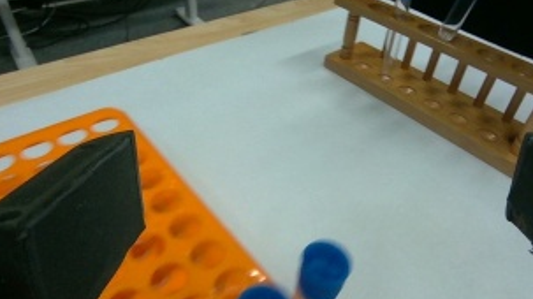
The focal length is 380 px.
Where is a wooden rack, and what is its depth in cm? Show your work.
Location: (484, 129)
Opposite edges: (427, 126), (465, 36)
Apparent span = √((465 - 427)² + (126 - 36)²) = 98 px
Physical span ≈ 8.9 cm
Distance = focal length · physical span / apparent span = 380 · 8.9 / 98 = 34.5 cm
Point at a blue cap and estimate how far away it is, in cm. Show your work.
Location: (326, 262)
Opposite edges: (299, 273), (349, 273)
Apparent span = 349 - 299 = 50 px
Physical span ≈ 1.6 cm
Distance = focal length · physical span / apparent span = 380 · 1.6 / 50 = 12.2 cm
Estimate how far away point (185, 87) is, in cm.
40.1
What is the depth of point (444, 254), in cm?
26.8
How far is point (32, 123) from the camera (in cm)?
33.6
